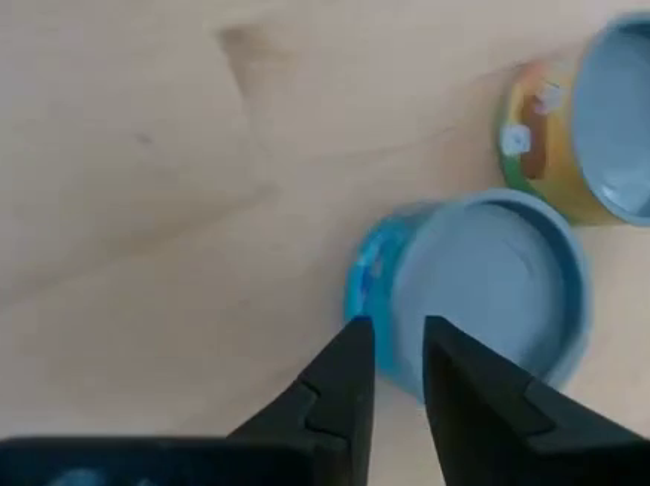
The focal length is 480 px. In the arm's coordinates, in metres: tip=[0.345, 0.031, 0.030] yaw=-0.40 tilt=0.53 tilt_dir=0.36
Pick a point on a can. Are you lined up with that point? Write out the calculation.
Can: at (610, 113)
Going straight down, the gripper lands at: (373, 340)
Gap right in the image ~ 0.082 m
Gap up in the image ~ 0.065 m
Image right, in the arm's axes = (cos(yaw), sin(yaw)) = (cos(-0.40), sin(-0.40)) = (0.921, -0.389)
Image up, in the arm's axes = (-sin(yaw), cos(yaw)) = (0.389, 0.921)
Move = gap right * image right + gap up * image up = 0.082 * (0.921, -0.389) + 0.065 * (0.389, 0.921) = (0.101, 0.028) m
Goal = tip + move = (0.345, 0.031) + (0.101, 0.028) = (0.446, 0.059) m
Distance to move = sqrt(0.101**2 + 0.028**2) = 0.105 m
Lined up (within 0.02 m)? 0.105 >= 0.02, so no
